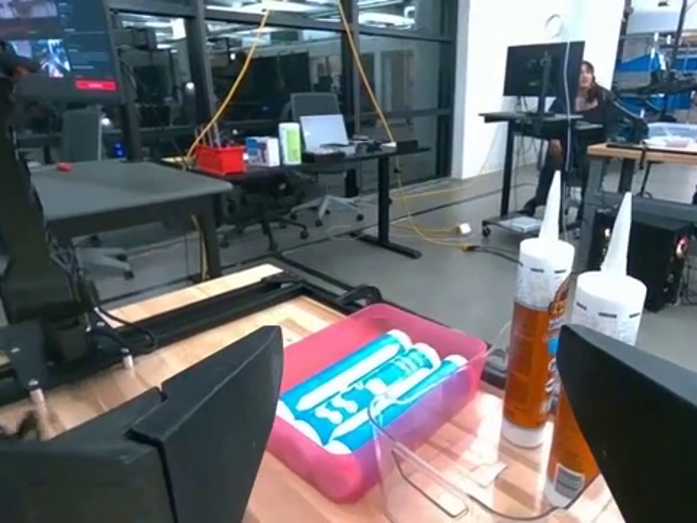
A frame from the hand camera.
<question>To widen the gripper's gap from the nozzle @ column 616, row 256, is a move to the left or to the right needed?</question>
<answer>left</answer>
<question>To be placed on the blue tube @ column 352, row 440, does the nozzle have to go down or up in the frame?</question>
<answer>down</answer>
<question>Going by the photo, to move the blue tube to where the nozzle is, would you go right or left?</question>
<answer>right</answer>
